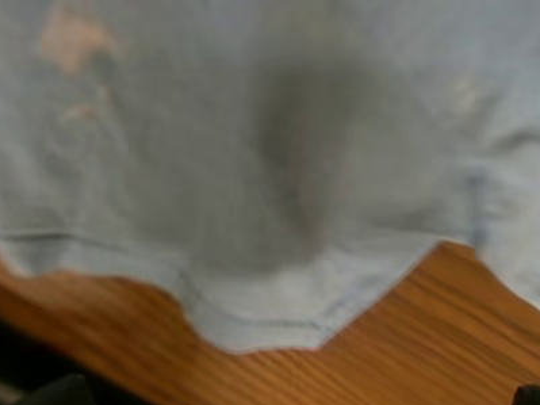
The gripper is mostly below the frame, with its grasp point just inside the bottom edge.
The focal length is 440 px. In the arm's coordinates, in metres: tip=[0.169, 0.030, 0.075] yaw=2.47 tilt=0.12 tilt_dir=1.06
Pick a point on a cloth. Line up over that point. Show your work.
Cloth: pixel (237, 151)
Spot straight below the gripper: (297, 212)
Gap right in the picture ≈ -0.021 m
Gap up in the picture ≈ 0.024 m
Picture right, in the arm's axes = (cos(yaw), sin(yaw)) = (cos(2.47), sin(2.47)) = (-0.783, 0.622)
Picture up, in the arm's axes = (-sin(yaw), cos(yaw)) = (-0.622, -0.783)
Move = gap right · picture right + gap up · picture up = -0.021 · (-0.783, 0.622) + 0.024 · (-0.622, -0.783) = (0.002, -0.032) m
Target = tip + move = (0.169, 0.030) + (0.002, -0.032) = (0.171, -0.002) m
Distance to move = √(0.002² + (-0.032)²) = 0.032 m
Lined up before the move (within 0.02 m)? 0.032 ≥ 0.02, so no
